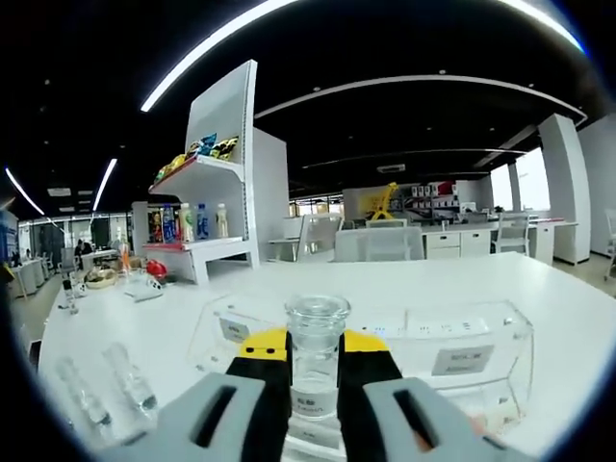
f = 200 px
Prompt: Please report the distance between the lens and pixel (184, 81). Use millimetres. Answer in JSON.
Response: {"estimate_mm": 1617}

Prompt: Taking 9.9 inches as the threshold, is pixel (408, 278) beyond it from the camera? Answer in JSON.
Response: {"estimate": true}

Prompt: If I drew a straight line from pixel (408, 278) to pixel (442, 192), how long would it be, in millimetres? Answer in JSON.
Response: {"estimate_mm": 5337}

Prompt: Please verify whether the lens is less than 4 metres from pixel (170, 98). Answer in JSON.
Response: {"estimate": true}

